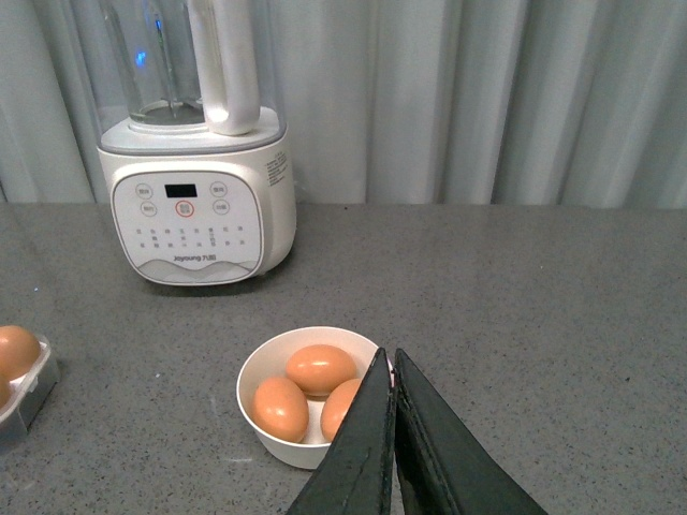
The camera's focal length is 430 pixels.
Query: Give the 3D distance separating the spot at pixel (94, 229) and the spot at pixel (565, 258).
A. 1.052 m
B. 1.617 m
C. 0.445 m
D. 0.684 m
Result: D. 0.684 m
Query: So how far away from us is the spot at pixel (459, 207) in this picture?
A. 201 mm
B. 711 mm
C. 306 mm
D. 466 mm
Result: B. 711 mm
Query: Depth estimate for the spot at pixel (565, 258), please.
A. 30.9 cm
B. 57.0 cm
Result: B. 57.0 cm
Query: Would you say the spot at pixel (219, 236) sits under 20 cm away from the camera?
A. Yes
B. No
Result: B. No
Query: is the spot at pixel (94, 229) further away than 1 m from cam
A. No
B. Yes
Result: A. No
